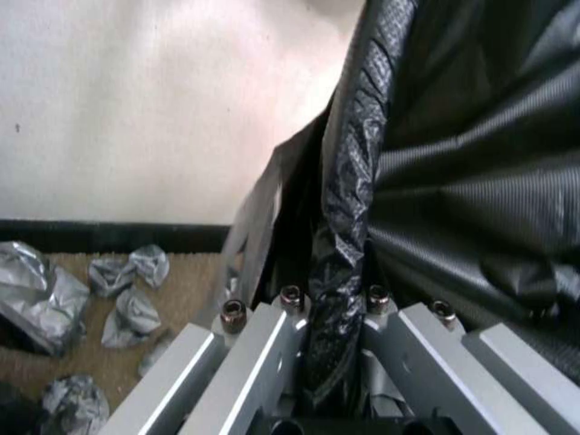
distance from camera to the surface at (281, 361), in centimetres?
8.8
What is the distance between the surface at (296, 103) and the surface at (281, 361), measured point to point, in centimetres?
34.1
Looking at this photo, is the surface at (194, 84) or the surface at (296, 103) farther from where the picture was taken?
surface at (296, 103)
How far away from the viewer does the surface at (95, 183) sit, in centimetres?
38.0
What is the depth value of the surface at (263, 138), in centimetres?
41.8
